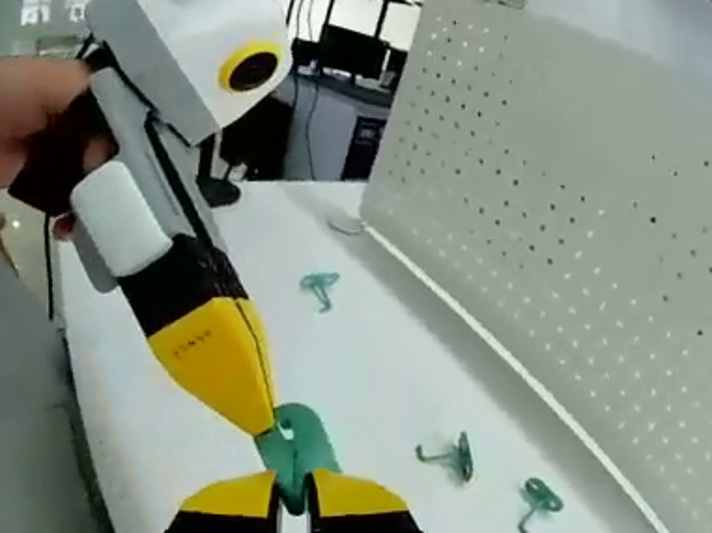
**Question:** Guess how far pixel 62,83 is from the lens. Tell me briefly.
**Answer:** Relative to the camera, pixel 62,83 sits at a depth of 10.0 centimetres.

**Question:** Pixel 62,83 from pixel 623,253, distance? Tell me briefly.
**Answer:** Between pixel 62,83 and pixel 623,253, the distance is 43.3 centimetres.

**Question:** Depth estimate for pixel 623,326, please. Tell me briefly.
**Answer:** Looking through the camera, pixel 623,326 is about 33.0 centimetres away.

